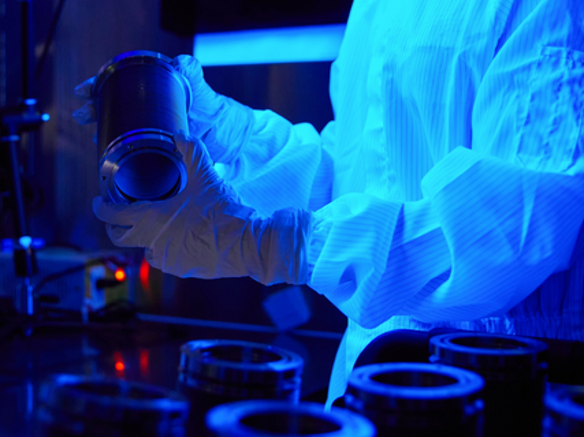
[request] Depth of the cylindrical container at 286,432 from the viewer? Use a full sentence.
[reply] The cylindrical container at 286,432 is at a depth of 0.65 m.
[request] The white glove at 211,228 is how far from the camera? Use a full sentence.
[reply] Measured from the camera, the white glove at 211,228 is 1.08 m away.
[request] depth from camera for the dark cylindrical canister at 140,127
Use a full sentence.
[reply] By my estimate, the dark cylindrical canister at 140,127 is 0.93 m from the camera.
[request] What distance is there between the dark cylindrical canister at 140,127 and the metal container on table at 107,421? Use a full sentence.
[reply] The dark cylindrical canister at 140,127 and the metal container on table at 107,421 sit about 0.37 m from each other.
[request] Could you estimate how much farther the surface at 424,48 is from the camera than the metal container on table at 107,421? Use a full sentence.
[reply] Subtracting the depth of the metal container on table at 107,421 from that of the surface at 424,48 gives 0.50 m.
